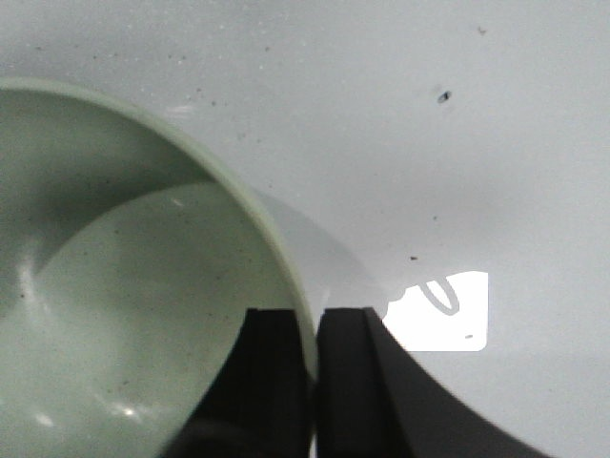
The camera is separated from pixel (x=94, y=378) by 161 mm.
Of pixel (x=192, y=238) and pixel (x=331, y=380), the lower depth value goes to pixel (x=331, y=380).
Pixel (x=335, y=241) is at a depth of 169 mm.
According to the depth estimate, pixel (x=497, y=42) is 154 mm from the camera.
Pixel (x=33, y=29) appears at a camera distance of 165 mm.
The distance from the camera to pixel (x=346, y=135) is 163 mm.
